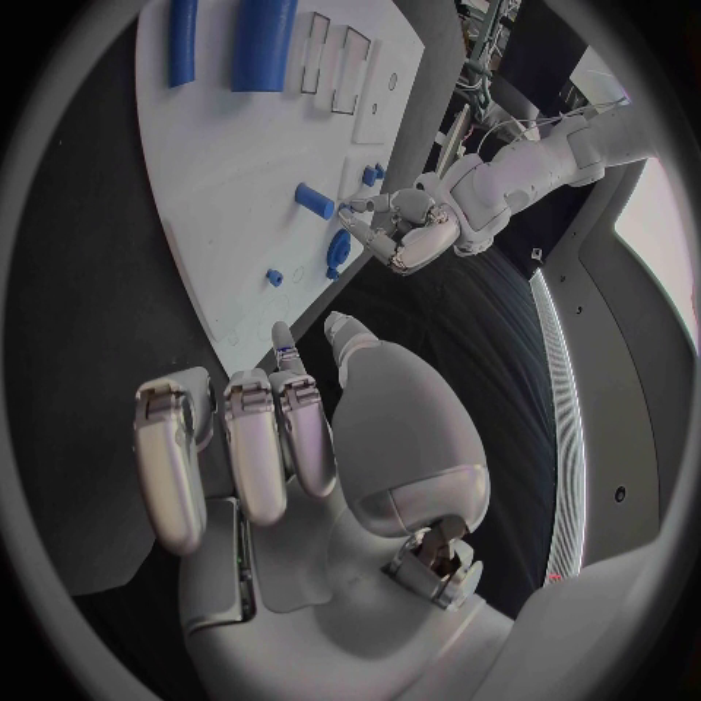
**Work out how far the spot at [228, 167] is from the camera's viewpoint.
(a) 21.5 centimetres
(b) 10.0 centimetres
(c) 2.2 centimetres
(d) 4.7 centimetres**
b

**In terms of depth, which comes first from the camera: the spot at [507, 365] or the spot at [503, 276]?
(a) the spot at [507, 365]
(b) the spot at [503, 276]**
a

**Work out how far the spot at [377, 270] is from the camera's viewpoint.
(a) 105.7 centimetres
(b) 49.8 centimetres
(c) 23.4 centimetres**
a

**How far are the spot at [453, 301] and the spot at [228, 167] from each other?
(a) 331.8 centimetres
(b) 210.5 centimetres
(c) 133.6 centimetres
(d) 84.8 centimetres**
c

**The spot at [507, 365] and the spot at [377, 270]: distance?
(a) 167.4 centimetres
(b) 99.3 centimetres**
b

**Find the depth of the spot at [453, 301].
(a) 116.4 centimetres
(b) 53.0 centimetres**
a

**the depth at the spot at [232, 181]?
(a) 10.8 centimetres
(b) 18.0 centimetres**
a

